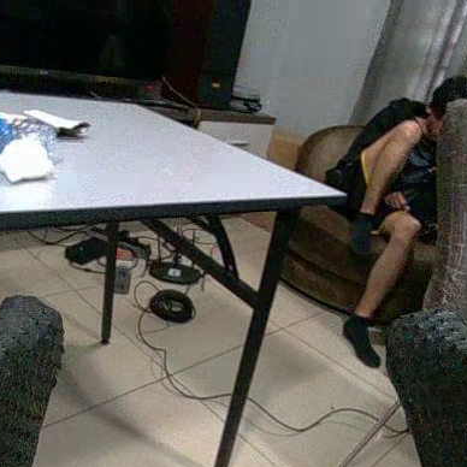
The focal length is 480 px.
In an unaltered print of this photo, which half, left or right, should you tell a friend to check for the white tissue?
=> Left
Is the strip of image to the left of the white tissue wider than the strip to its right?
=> No
